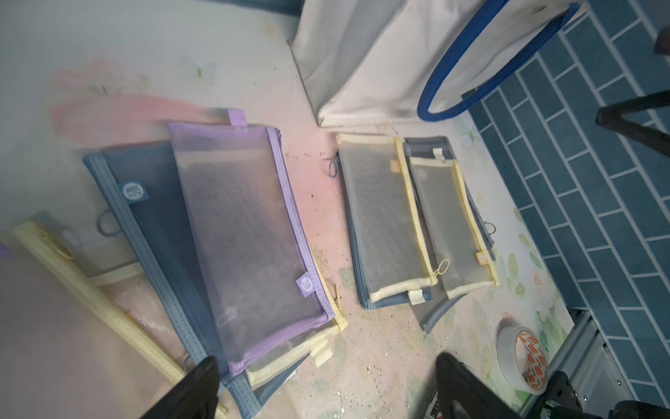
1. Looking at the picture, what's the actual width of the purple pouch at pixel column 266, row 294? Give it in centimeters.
11.3cm
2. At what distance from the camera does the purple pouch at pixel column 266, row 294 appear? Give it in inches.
9.4in
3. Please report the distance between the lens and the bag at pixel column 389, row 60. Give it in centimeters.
28.6cm
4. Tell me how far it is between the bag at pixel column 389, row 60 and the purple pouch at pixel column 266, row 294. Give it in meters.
0.293m
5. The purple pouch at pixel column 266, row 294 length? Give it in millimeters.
227mm
